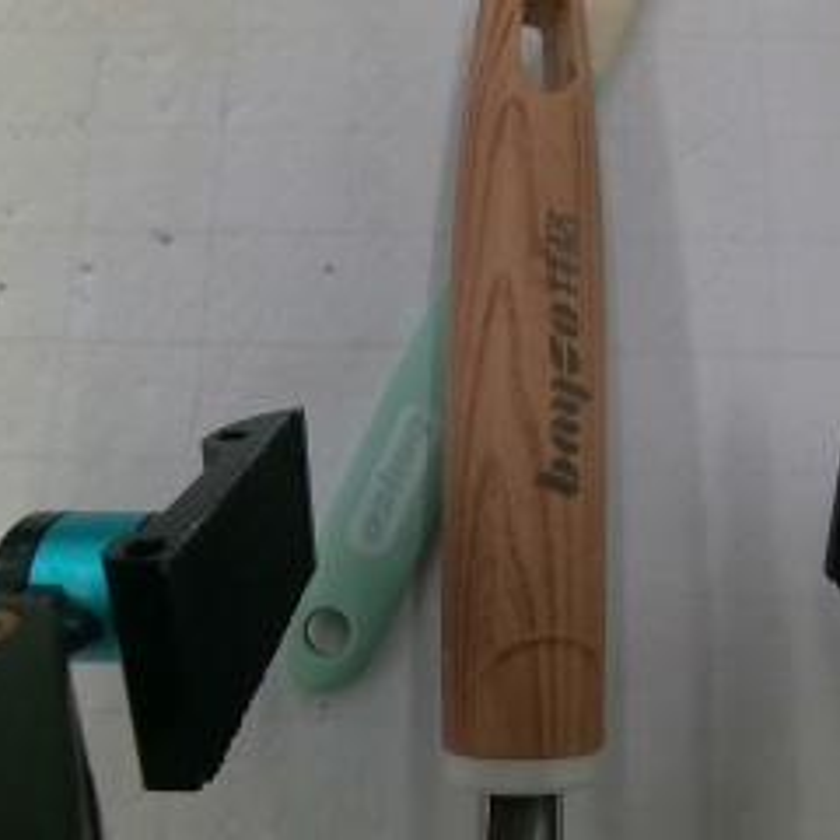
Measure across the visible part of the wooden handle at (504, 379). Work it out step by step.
Actual span ≈ 2.1 cm
Edges: (449, 379), (603, 379)
Span in the image = 603 - 449 = 154 px
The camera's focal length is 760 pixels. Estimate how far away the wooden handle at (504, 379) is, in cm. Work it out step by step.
Depth = focal length × actual span / span in the image = 760 × 2.1 / 154 = 10.4 cm
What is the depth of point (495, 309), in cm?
10.1
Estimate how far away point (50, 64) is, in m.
0.14
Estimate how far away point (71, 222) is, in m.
0.13
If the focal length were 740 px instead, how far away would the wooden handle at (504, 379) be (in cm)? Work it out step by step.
Depth = focal length × actual span / span in the image = 740 × 2.1 / 154 = 10.1 cm
